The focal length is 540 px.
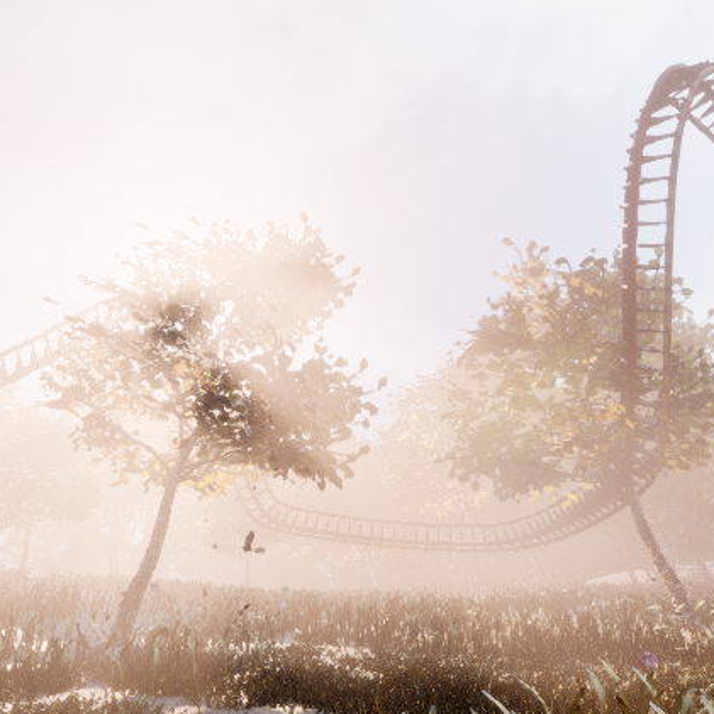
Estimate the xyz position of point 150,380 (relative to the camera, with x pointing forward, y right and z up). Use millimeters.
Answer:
(17225, -6555, -706)

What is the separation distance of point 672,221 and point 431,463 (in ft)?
139

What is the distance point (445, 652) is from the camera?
18908mm

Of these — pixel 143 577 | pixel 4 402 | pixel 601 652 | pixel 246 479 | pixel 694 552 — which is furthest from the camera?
pixel 694 552

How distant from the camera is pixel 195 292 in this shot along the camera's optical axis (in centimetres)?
2001

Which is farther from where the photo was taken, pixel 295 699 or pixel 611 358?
pixel 611 358

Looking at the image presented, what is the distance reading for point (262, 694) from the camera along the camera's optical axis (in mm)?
11431

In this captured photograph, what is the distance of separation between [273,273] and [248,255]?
1.18 metres

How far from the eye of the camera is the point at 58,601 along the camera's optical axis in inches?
936

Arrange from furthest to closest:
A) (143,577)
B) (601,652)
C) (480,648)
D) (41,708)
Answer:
1. (480,648)
2. (601,652)
3. (143,577)
4. (41,708)

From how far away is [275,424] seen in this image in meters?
17.8

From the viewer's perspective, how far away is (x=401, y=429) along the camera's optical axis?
6550 centimetres

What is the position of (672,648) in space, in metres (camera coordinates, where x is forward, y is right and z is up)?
(19.29, 10.83, -9.95)

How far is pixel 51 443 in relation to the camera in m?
44.7

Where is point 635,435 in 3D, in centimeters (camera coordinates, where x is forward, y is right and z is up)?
(2570, 1301, -358)

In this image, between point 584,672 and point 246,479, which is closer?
point 584,672

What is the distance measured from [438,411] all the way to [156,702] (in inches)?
2136

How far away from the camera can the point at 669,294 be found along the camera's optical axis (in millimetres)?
22432

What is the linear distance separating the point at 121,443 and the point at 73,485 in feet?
89.3

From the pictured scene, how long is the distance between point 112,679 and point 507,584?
4613 cm

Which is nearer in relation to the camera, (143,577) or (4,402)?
(143,577)

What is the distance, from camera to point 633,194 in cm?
2213

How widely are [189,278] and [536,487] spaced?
69.1 ft
